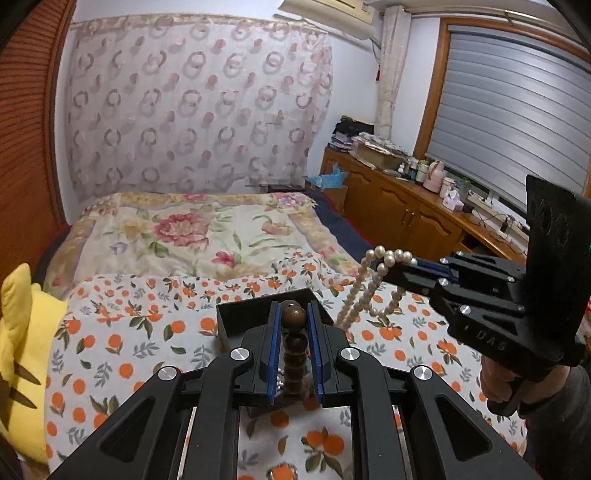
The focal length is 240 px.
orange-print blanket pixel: (x=113, y=353)
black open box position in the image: (x=232, y=314)
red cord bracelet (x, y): Not visible
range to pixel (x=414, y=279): 14.2 cm
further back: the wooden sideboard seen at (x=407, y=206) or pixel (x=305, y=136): Pixel (x=305, y=136)
